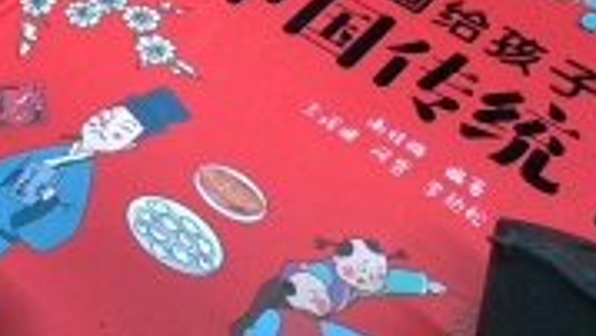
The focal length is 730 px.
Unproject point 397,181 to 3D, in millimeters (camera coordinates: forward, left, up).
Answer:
(125, -15, -2)

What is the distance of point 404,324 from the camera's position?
11.0 cm

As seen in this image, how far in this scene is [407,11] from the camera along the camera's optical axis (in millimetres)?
148

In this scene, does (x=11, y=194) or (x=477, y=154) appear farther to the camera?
(x=477, y=154)

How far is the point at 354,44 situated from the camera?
0.462ft

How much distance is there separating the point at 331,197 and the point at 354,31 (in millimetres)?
38

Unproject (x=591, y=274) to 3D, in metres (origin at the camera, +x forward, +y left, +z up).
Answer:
(0.079, -0.028, -0.011)

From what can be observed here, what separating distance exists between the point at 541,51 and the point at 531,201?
34 mm

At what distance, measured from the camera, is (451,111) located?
13.5 centimetres

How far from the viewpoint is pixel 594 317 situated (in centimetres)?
7.6

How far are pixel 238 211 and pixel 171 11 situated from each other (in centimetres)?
4.6

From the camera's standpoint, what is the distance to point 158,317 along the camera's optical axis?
103 millimetres

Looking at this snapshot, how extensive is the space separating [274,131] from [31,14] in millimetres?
52

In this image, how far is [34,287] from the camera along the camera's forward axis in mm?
102

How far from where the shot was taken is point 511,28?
0.15 metres

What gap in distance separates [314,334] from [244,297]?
1.1 cm

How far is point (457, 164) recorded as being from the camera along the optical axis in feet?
0.42

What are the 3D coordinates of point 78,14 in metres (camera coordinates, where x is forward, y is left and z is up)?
(0.134, 0.042, 0.029)

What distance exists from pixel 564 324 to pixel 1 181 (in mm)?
81
